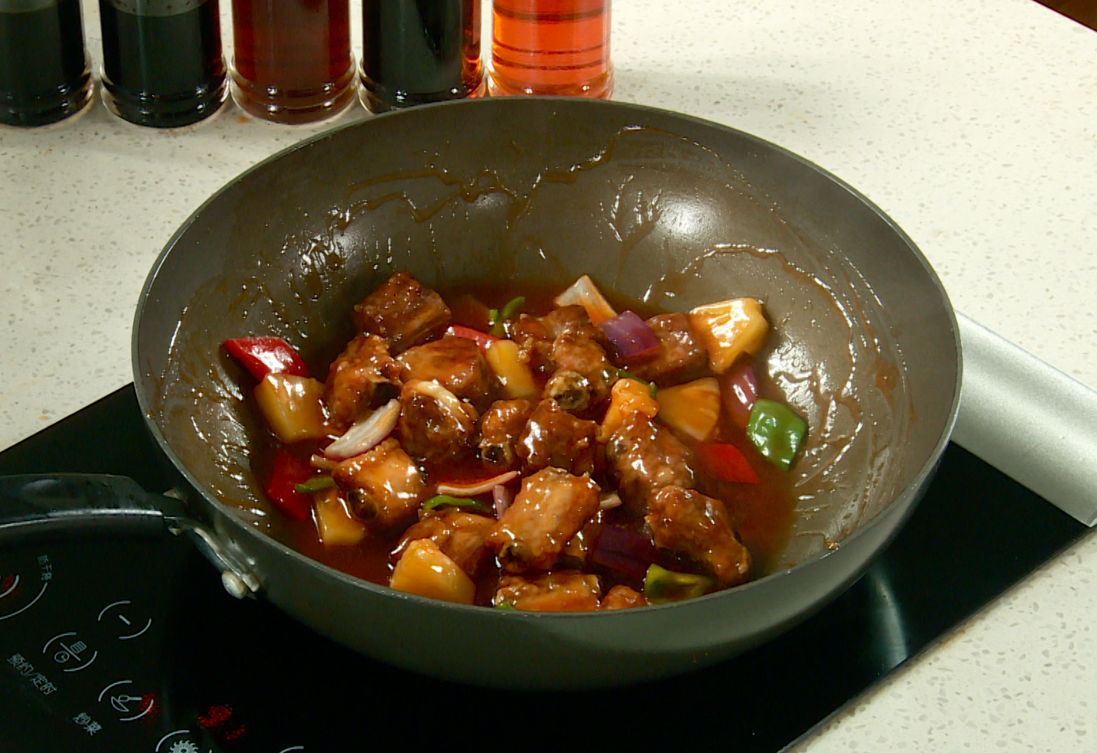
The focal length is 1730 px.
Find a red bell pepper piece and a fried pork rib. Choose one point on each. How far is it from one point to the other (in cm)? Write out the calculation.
Red bell pepper piece: pixel (266, 356), depth ≈ 69.8 cm
Fried pork rib: pixel (543, 519), depth ≈ 62.5 cm
Difference across the image ≈ 12.7 cm
Depth difference = 69.8 - 62.5 = 7.3 cm
Distance = sqrt(difference across the image^2 + depth difference^2) = sqrt(12.7^2 + 7.3^2) = 14.6 cm
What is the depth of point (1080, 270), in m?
0.795
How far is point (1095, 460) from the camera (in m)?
0.675
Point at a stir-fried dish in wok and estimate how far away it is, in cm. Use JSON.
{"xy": [532, 448], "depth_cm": 66.6}
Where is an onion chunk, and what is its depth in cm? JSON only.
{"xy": [365, 432], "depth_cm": 68.7}
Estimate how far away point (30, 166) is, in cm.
81.4
